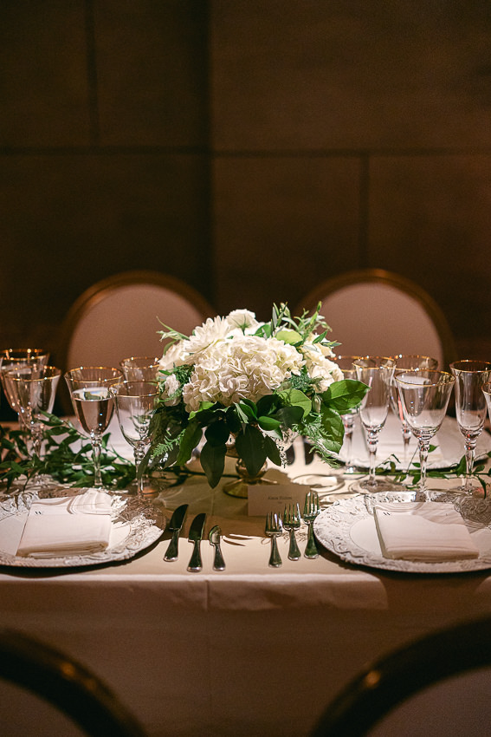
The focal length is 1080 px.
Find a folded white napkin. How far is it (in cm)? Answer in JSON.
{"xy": [423, 531], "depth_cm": 162.0}
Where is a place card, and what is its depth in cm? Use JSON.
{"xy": [274, 498], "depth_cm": 175.6}
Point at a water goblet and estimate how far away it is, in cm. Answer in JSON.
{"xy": [374, 414], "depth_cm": 182.9}
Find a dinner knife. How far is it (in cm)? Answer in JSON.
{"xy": [197, 541], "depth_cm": 164.8}
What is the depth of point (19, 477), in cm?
194.3
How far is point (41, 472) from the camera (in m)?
1.894
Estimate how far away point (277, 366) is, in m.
1.760
